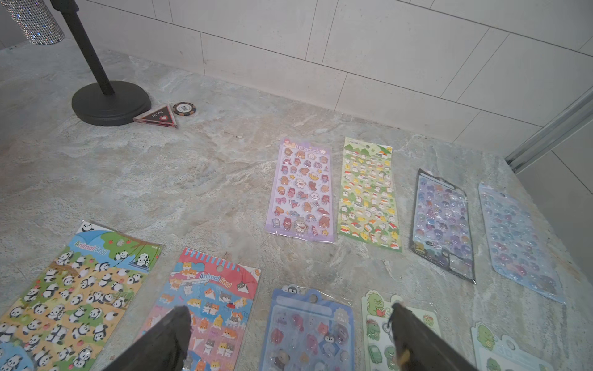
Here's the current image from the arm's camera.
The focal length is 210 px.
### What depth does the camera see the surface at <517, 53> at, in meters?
0.388 m from the camera.

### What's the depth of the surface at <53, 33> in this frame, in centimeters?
Roughly 27.2 cm from the viewpoint.

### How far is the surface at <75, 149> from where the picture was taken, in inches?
That's 12.4 in.

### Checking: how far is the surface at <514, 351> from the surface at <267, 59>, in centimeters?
Approximately 59.1 cm.

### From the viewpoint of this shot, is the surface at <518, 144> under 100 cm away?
yes

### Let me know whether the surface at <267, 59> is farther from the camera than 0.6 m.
no

